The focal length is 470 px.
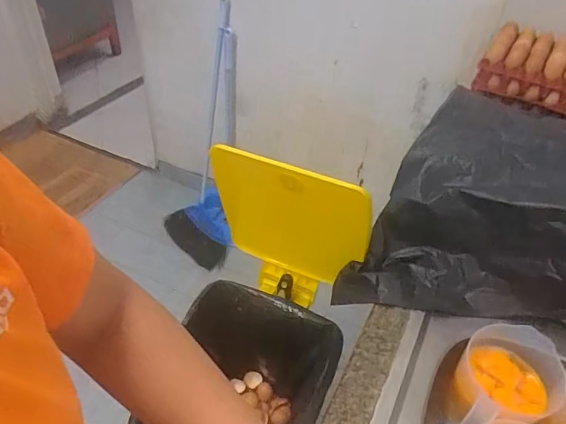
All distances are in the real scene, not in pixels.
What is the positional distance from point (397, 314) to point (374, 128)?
1078 mm

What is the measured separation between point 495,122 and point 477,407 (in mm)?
513

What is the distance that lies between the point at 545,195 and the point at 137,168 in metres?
2.019

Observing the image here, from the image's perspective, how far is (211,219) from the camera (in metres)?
1.997

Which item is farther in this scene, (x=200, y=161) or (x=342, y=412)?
(x=200, y=161)

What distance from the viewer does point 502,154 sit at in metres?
0.824

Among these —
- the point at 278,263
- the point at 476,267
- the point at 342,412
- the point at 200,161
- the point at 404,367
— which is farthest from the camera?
the point at 200,161

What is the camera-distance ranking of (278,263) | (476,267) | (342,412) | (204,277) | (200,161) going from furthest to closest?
1. (200,161)
2. (204,277)
3. (278,263)
4. (476,267)
5. (342,412)

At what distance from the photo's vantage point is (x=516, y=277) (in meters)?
0.811

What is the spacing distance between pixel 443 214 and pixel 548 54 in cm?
67.5

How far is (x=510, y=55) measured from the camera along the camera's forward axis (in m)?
1.178

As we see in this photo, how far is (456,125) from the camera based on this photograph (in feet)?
3.070

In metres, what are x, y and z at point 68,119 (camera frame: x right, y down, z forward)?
(-1.103, -0.475, 2.439)

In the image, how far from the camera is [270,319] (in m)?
1.053

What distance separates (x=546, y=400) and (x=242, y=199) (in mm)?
628

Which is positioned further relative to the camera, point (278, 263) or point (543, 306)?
point (278, 263)

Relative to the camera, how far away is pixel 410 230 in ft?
2.908

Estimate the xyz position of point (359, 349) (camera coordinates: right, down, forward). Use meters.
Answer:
(0.125, 0.226, 0.757)

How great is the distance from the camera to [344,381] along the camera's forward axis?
28.25 inches

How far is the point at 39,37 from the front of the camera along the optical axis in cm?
231.0

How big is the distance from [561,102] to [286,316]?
0.854m

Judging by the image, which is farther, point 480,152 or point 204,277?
point 204,277

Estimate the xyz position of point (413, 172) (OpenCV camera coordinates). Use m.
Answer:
(0.248, -0.074, 0.884)
